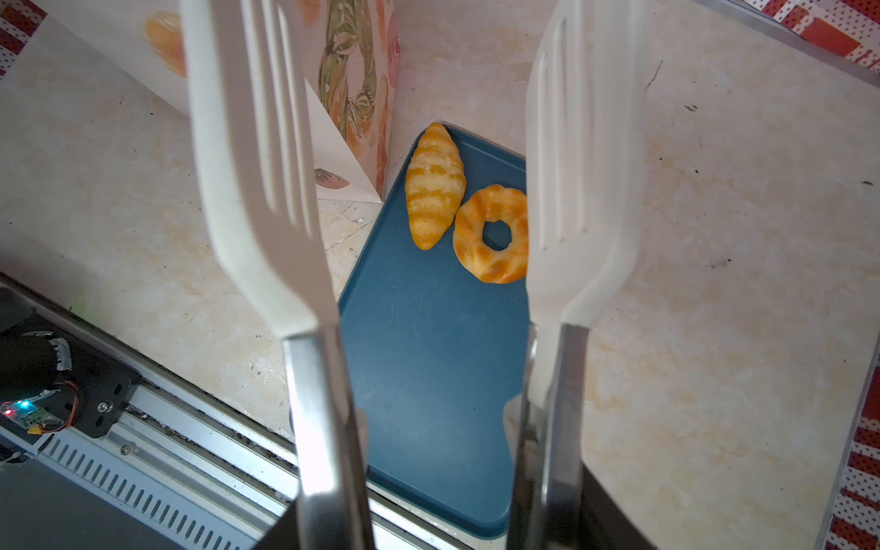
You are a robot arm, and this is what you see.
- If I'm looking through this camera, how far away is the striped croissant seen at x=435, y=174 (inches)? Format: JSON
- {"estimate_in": 12.9}
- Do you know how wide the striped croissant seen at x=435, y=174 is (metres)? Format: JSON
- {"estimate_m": 0.066}
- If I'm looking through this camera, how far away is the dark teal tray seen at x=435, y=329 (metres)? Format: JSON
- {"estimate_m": 0.353}
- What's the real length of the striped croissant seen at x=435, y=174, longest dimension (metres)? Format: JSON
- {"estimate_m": 0.122}
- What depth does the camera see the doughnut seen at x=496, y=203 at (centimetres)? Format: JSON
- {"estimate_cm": 34.6}
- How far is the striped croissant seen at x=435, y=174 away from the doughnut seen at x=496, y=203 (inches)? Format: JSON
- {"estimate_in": 2.9}
